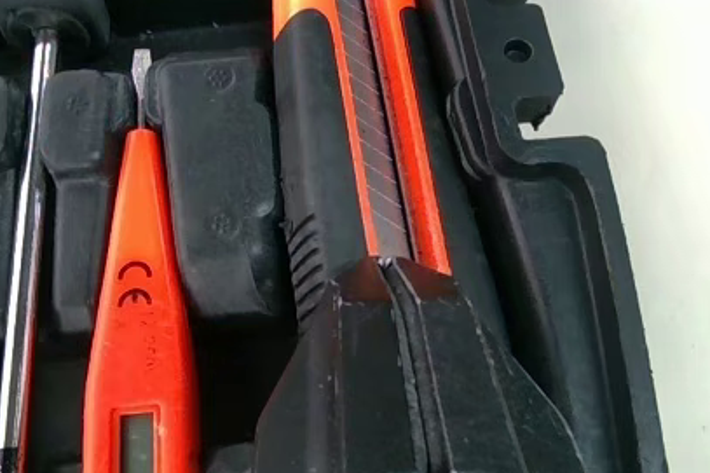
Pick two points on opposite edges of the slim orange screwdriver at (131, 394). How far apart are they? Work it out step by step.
Actual size ≈ 1.7 cm
Opposite edges: (84, 394), (198, 395)
Size in the image = √((198 - 84)² + (395 - 394)²) = 114 px
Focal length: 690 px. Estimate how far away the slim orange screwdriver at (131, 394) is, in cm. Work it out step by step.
Depth = focal length × actual size / size in the image = 690 × 1.7 / 114 = 10.3 cm
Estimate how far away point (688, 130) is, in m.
0.143
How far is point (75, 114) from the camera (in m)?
0.122
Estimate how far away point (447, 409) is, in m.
0.065
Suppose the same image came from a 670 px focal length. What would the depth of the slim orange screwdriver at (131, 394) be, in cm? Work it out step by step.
Depth = focal length × actual size / size in the image = 670 × 1.7 / 114 = 10.0 cm
